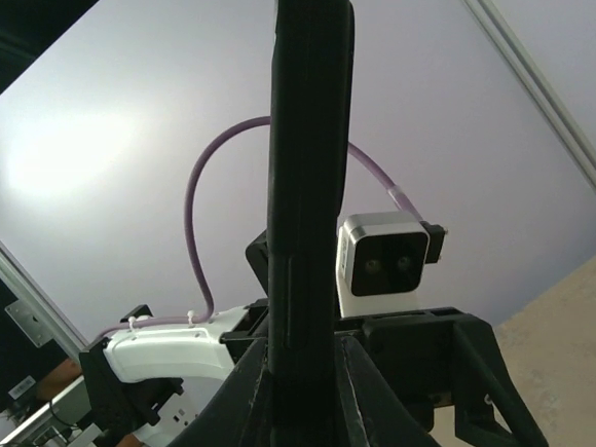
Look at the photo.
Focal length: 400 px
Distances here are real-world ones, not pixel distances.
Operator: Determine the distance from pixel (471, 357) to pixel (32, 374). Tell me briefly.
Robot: I get 96.3 centimetres.
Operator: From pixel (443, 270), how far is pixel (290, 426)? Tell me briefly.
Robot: Best guess: 78.6 centimetres.
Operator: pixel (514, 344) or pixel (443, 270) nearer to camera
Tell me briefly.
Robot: Should be pixel (514, 344).
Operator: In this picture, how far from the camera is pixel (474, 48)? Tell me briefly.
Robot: It's 73.9 centimetres away.
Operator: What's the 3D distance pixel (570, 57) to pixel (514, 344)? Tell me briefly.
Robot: 51.3 centimetres or so.
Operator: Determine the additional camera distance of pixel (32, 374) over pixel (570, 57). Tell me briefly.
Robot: About 17.5 centimetres further away.
